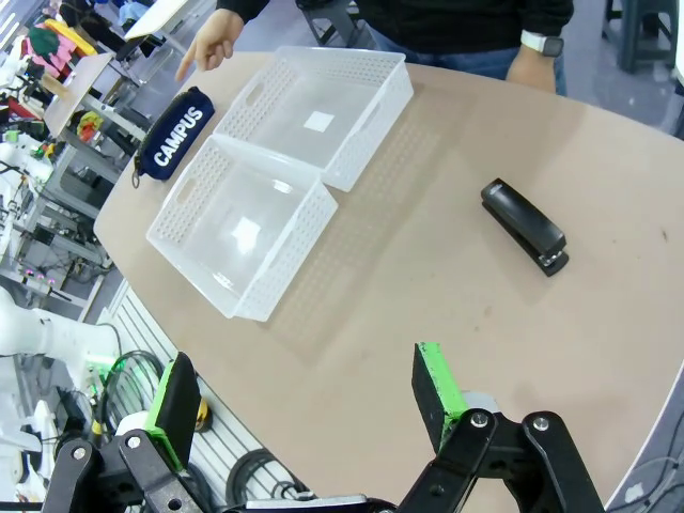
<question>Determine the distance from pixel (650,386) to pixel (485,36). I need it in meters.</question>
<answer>I get 0.536 meters.</answer>
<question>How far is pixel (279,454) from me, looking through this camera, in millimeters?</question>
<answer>It's 443 millimeters away.</answer>
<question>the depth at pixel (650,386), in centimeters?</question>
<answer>Looks like 28.5 centimeters.</answer>
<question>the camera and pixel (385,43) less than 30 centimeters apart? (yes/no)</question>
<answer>No</answer>
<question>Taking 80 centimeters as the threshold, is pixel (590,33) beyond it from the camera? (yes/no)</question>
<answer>Yes</answer>
